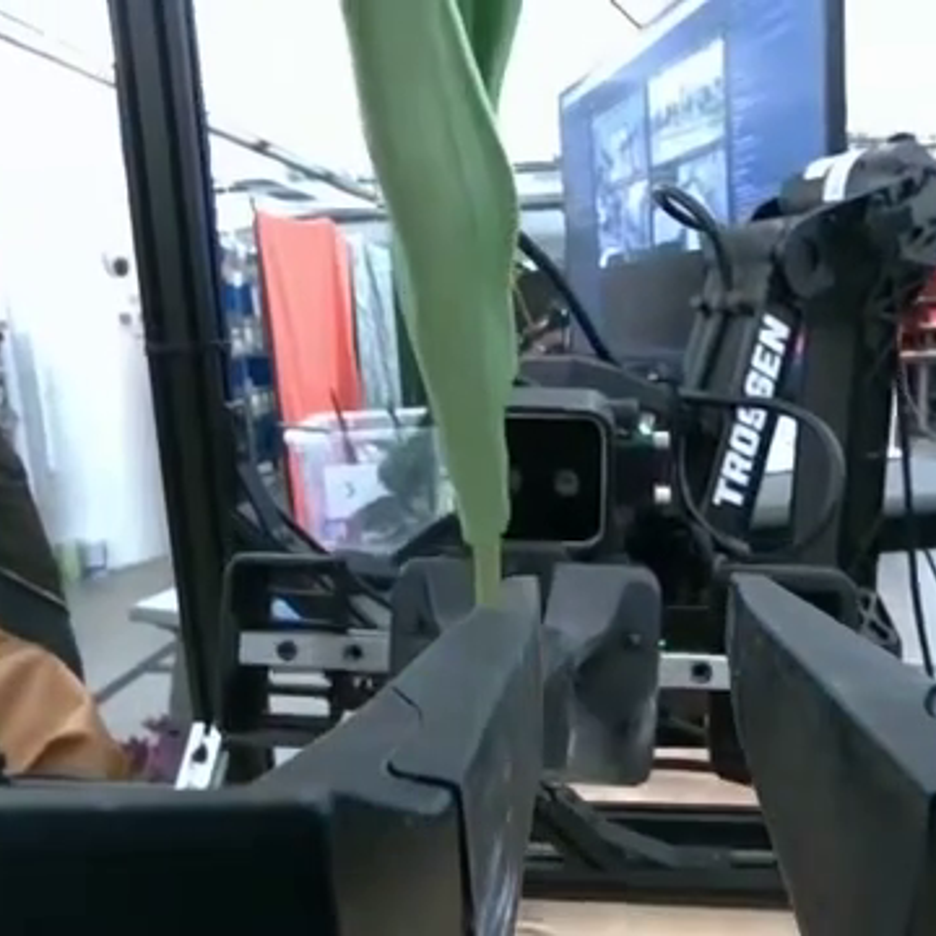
### how far the green leaf at column 445, row 237 from gripper fingers
Tell me briefly.
The green leaf at column 445, row 237 sits 5.3 centimetres from the gripper's fingertips.

